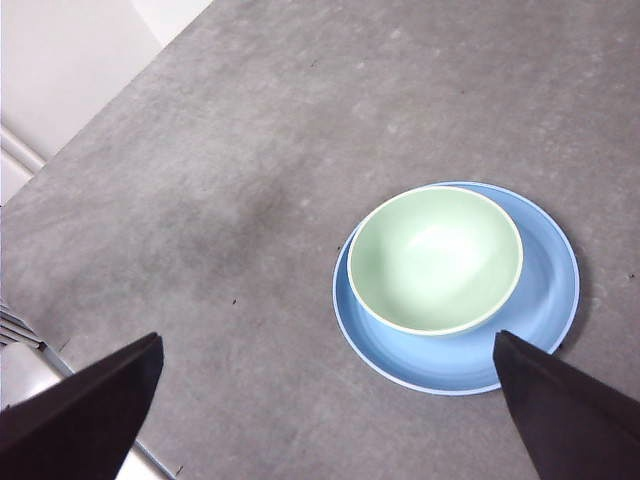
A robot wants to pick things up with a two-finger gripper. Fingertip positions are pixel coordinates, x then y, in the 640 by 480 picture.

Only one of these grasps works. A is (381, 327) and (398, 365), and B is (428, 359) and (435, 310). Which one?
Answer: B

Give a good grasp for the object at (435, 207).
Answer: [[334, 281], [423, 286]]

